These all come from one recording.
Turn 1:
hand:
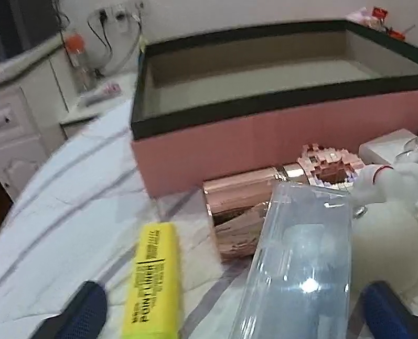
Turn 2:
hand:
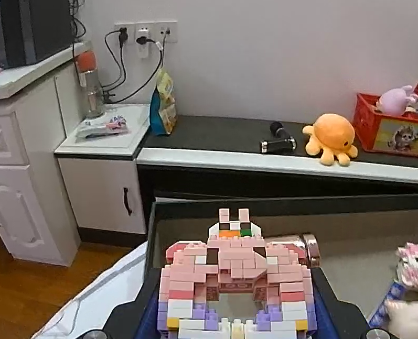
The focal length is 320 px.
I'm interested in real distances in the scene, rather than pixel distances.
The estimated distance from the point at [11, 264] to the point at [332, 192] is 1.294 meters.
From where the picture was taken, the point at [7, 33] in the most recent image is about 0.850 meters away.
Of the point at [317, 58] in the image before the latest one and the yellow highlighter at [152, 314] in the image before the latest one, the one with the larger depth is the point at [317, 58] in the image before the latest one.
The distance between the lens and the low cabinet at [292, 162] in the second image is 1.016 meters.
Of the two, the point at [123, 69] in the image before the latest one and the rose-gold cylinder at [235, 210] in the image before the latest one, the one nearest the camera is the rose-gold cylinder at [235, 210] in the image before the latest one.
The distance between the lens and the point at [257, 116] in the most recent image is 1.306 meters.
